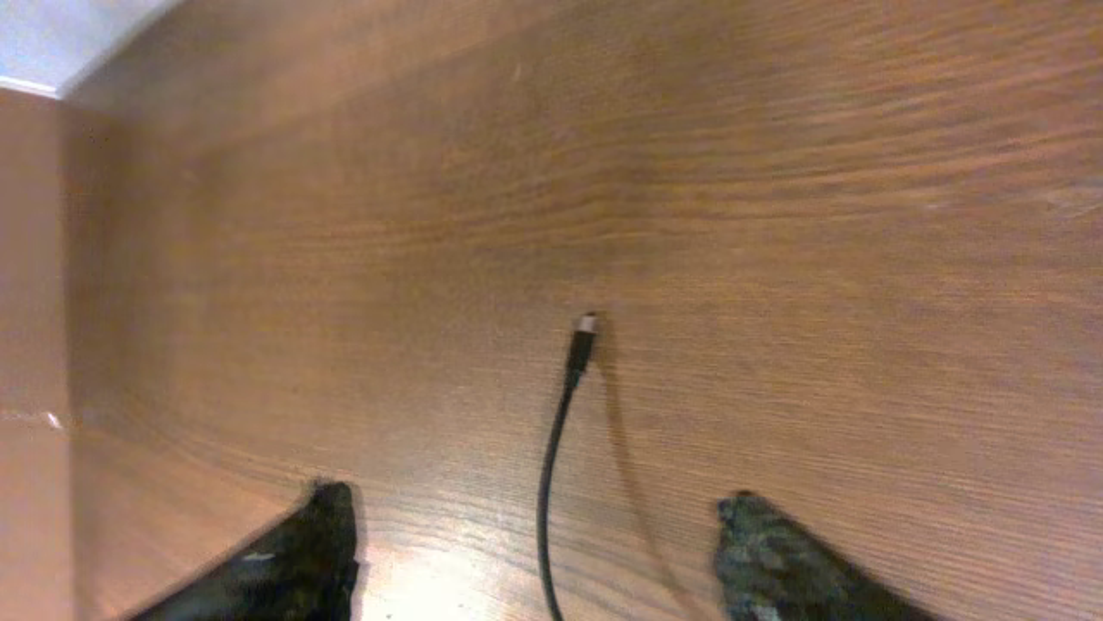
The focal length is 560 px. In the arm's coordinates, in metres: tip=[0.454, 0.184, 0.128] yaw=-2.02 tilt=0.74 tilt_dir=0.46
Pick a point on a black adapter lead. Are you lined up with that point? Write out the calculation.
Black adapter lead: at (588, 321)
Spot straight below the gripper: (767, 403)
Gap right in the image ≈ -0.076 m
Gap up in the image ≈ 0.029 m
Image right, in the arm's axes = (cos(yaw), sin(yaw)) = (cos(-2.02), sin(-2.02)) = (-0.434, -0.901)
Image up, in the arm's axes = (-sin(yaw), cos(yaw)) = (0.901, -0.434)
Move = gap right × image right + gap up × image up = -0.076 × (-0.434, -0.901) + 0.029 × (0.901, -0.434) = (0.059, 0.056) m
New position = tip + move = (0.454, 0.184) + (0.059, 0.056) = (0.513, 0.240) m
Distance to move = √(0.059² + 0.056²) = 0.081 m
Lined up (within 0.02 m)? 0.081 ≥ 0.02, so no
